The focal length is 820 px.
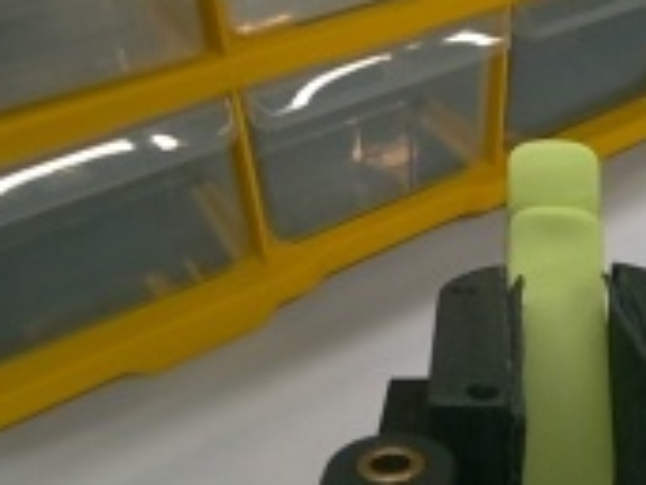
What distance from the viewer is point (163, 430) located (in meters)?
0.325

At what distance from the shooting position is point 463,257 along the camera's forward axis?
0.383m

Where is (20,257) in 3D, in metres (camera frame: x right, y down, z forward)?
(-0.101, 0.006, 0.301)

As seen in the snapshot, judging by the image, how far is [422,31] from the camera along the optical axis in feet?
1.051

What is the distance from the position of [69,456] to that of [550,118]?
26.2cm

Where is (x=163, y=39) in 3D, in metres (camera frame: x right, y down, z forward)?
(-0.049, -0.065, 0.279)

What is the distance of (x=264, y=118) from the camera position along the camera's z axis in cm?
30.1

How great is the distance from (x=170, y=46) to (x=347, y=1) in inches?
2.61

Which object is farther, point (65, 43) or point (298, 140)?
point (298, 140)

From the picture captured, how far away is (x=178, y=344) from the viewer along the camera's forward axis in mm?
339

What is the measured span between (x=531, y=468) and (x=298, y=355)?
26.7 cm

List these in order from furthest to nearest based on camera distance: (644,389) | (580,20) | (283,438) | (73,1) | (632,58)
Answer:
(632,58), (580,20), (283,438), (73,1), (644,389)

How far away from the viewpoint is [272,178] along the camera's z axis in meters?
0.332

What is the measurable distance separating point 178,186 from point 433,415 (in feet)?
0.821

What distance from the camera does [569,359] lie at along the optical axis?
0.087 m

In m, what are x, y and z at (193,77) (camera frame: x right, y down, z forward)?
(-0.041, -0.054, 0.284)

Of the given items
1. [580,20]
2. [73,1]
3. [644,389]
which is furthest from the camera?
[580,20]

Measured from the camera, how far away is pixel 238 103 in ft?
0.978

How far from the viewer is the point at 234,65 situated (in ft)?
0.947

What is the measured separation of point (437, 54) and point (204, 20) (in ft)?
0.308

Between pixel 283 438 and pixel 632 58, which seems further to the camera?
pixel 632 58

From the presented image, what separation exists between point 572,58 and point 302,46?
15.4cm

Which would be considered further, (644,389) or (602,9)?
(602,9)
